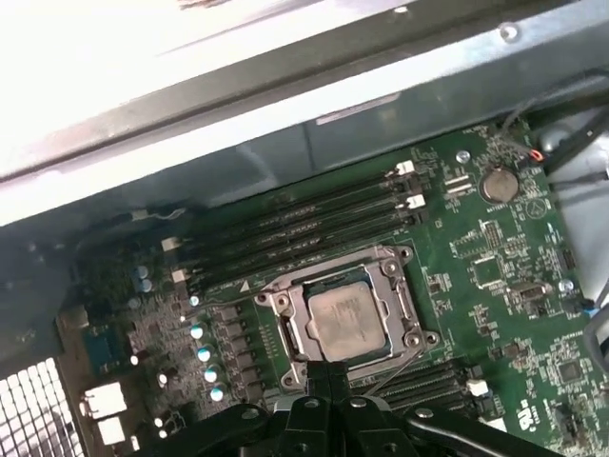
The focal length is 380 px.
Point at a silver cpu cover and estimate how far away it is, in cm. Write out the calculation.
Pixel: (352, 321)
Opposite edges: (282, 338), (411, 298)
Span in the image = sqrt((411 - 282)^2 + (338 - 298)^2) = 135 px
True span: about 8.3 cm
Distance = focal length * true span / span in the image = 380 * 8.3 / 135 = 23.4 cm
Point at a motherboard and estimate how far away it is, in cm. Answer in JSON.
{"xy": [417, 266], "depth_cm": 23.5}
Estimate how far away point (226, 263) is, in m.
0.241
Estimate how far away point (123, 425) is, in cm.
22.0
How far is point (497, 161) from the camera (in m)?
0.232
